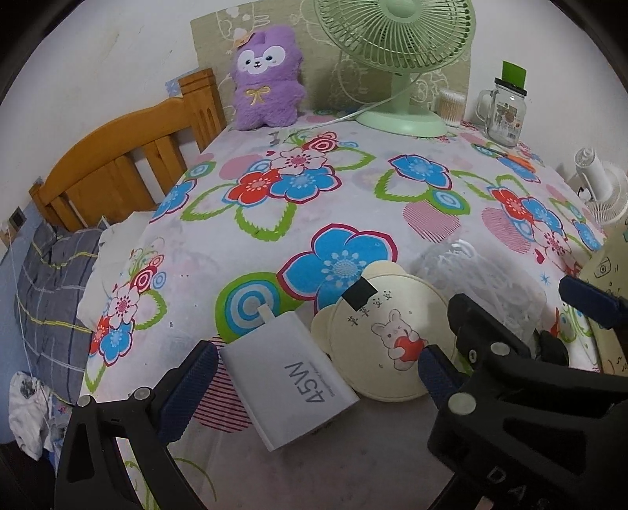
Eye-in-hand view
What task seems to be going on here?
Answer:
Possibly handling the small items on a table
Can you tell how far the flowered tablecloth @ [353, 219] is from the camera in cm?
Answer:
19.8
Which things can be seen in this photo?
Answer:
I can see a green fan, a purple plush toy, a glass mug with a green top, a white box, a round cream item with a cartoon animal, a clear plastic bag with white contents, a smaller white fan, a patterned cloth and a wooden headboard.
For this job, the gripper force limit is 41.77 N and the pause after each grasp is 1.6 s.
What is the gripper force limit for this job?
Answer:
The gripper force limit is 41.77 N.
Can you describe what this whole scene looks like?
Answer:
A table covered with a colorful flower-patterned cloth stands in a room with pale walls, next to a bed with a wooden headboard. Various household items rest on the table, including a green fan and a purple plush toy toward the back. Dark gripper parts show at the lower edges of the view.
